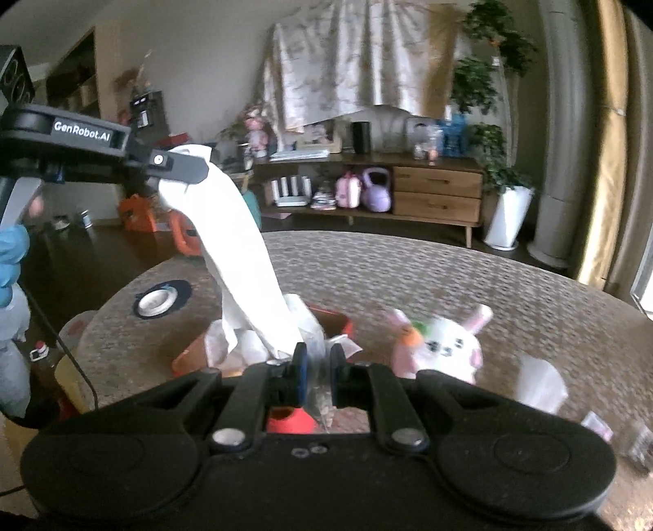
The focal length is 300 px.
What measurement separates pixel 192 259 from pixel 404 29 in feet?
5.71

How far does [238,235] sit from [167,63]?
2884 mm

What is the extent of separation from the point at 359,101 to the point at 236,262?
5.974ft

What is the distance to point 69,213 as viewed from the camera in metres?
3.19

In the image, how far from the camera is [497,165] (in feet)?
4.59

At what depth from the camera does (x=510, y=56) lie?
1.06 m

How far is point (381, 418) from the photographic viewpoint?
0.06m

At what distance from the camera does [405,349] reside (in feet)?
1.12

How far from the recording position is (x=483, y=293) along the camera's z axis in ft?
1.71

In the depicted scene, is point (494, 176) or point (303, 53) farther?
point (303, 53)

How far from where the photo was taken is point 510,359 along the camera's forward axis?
14.92 inches

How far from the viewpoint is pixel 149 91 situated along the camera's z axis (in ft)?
6.83

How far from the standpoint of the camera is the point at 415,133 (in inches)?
62.66

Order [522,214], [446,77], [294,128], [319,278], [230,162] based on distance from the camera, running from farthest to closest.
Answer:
[230,162]
[294,128]
[522,214]
[446,77]
[319,278]

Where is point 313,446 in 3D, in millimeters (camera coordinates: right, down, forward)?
(-2, 33, 54)

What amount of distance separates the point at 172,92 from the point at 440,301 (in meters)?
2.79

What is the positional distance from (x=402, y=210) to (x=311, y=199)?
630 mm

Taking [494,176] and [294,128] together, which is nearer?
[494,176]

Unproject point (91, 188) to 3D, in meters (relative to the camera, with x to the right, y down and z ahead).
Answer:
(-2.707, -1.075, 2.720)

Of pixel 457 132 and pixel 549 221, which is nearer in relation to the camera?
pixel 549 221

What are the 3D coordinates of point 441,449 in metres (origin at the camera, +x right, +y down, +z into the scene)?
(0.024, 0.034, 0.050)

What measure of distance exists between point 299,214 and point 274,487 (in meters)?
2.13

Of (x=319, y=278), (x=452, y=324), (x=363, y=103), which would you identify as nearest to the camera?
(x=452, y=324)
